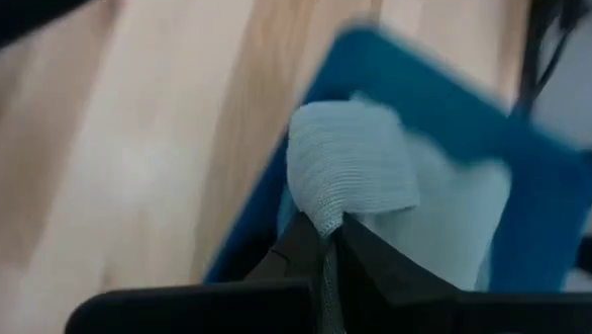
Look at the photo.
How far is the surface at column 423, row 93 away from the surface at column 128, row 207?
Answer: About 21.7cm apart.
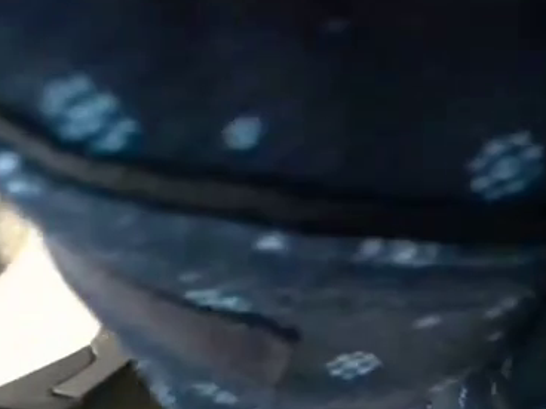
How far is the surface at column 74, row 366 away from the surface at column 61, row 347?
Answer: About 217.4cm apart.
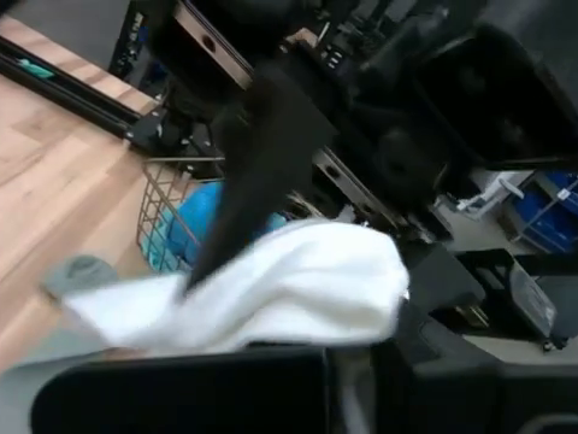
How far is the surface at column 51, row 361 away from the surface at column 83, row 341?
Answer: About 3.3cm apart.
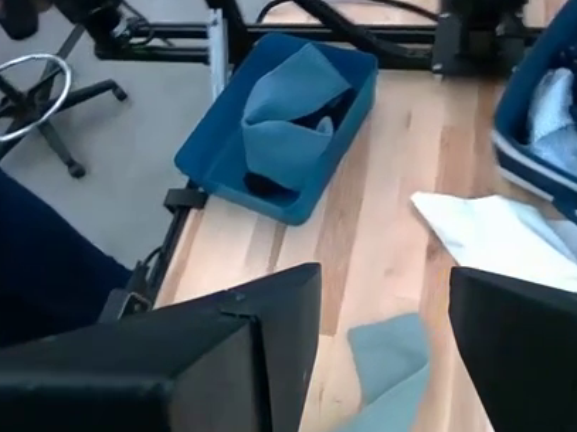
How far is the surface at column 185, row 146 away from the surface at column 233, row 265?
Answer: About 16.8cm apart.
